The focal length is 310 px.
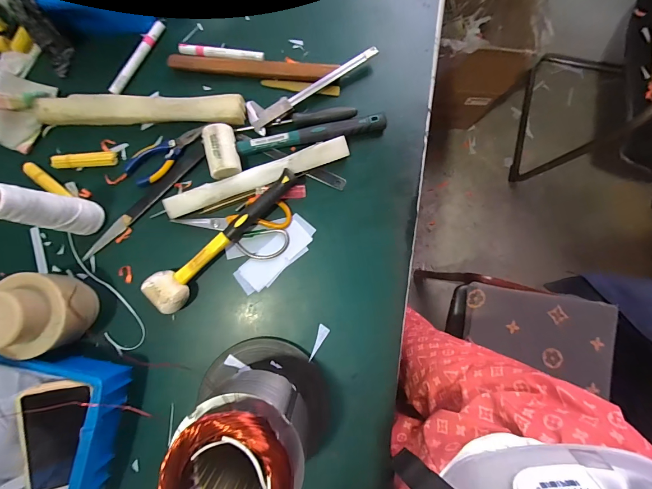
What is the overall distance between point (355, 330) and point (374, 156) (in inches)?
11.23

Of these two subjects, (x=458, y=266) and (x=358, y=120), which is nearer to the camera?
(x=358, y=120)

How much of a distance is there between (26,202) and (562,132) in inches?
66.34

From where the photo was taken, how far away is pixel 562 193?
127.5cm

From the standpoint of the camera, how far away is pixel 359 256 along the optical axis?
51.0 cm

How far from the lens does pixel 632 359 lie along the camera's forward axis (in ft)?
2.39

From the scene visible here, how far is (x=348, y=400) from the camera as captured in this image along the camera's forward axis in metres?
0.50

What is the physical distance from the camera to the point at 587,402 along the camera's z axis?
1.213 feet

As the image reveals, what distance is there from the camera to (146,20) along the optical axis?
523 mm

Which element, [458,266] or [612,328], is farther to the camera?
[458,266]

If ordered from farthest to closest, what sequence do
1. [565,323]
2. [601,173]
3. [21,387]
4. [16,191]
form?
[601,173] → [565,323] → [21,387] → [16,191]

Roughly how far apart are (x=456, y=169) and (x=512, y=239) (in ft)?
1.17

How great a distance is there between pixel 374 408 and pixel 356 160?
0.40m

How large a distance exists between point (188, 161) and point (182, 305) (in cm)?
23.7

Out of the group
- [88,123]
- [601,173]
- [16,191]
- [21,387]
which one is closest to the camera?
[16,191]

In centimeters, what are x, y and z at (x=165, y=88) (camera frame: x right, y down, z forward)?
(-26.9, -26.1, 52.9)

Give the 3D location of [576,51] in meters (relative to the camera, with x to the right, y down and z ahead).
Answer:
(1.001, -0.769, 1.258)

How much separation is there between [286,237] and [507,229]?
109.8 centimetres

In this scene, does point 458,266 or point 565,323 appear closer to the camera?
point 565,323

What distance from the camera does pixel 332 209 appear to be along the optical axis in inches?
20.10

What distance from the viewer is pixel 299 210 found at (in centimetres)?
50.9

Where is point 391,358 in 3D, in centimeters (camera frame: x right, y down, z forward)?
(10.3, 17.9, 49.4)

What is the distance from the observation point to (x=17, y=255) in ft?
1.93
